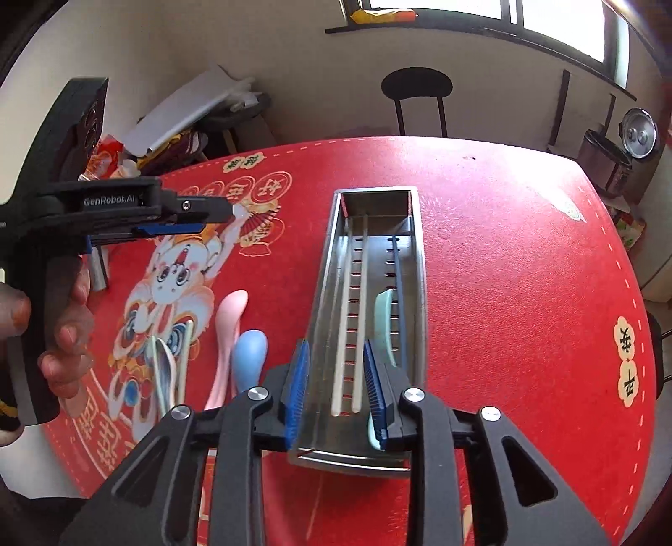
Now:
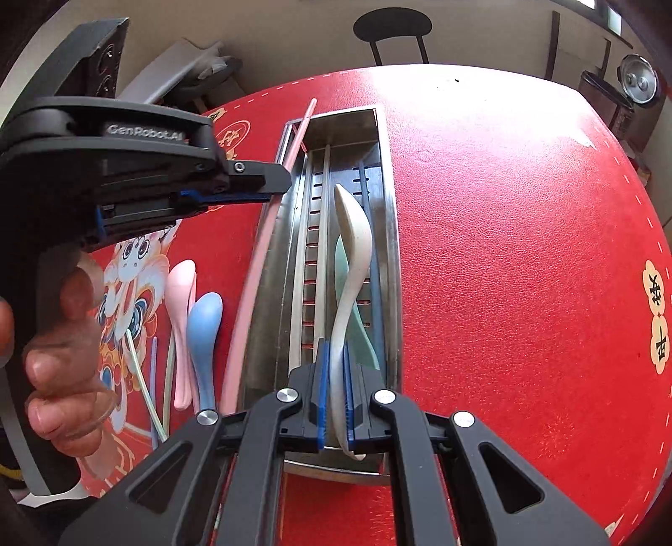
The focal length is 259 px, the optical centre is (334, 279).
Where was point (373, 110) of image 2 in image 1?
[407, 191]
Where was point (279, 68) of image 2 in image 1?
[305, 111]
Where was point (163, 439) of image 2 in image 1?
hidden
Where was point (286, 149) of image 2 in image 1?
[336, 216]
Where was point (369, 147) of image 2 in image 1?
[401, 220]
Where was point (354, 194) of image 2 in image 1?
[387, 262]
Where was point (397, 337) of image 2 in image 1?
[423, 373]
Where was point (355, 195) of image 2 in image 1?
[388, 263]
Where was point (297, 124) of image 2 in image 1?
[344, 194]
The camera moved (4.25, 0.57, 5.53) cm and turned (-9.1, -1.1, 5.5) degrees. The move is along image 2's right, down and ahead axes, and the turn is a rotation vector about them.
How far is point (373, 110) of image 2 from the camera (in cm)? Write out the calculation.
Match in image 1: (407, 191)
Lens distortion: too large to triangulate
Depth by eye ~ 20.0 cm
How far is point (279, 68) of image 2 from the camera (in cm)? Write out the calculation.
Match in image 1: (305, 111)
Lens distortion: too large to triangulate
Depth by eye ~ 82.5 cm
